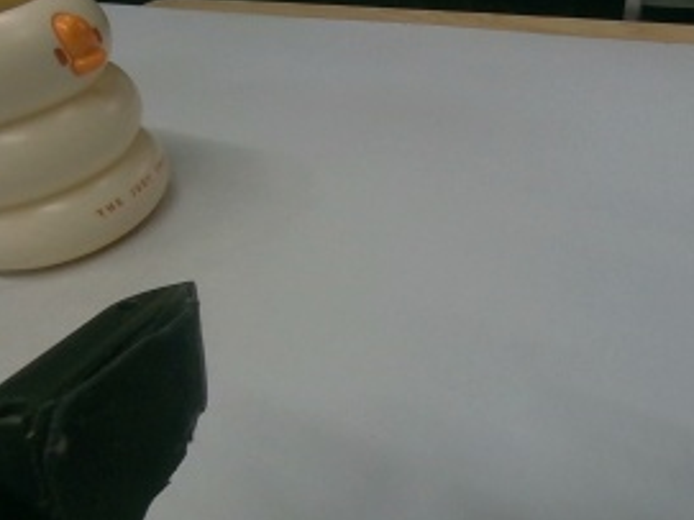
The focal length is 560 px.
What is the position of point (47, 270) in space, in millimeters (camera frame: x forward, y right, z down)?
(263, -131, 5)

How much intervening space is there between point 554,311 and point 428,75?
0.732 feet

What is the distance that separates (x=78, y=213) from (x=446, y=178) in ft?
0.533

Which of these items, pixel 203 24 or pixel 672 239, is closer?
pixel 672 239

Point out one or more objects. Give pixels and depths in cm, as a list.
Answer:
- holder [21,126]: 22.5 cm

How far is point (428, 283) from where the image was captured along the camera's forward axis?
214mm

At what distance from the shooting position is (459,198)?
9.97 inches

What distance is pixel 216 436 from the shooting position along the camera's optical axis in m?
0.178

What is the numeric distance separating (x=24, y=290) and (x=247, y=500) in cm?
15.6

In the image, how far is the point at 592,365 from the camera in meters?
0.170

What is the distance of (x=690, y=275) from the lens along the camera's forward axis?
191 mm

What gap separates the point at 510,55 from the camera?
36.9 cm

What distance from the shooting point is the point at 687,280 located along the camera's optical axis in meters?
0.190

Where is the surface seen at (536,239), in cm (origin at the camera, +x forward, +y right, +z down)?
(22.2, 7.8, -0.8)

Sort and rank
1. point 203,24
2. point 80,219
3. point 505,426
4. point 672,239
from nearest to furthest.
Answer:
point 505,426, point 672,239, point 80,219, point 203,24

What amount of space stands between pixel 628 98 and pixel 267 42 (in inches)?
11.39

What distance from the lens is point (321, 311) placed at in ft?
0.697

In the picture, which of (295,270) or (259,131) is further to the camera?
(259,131)
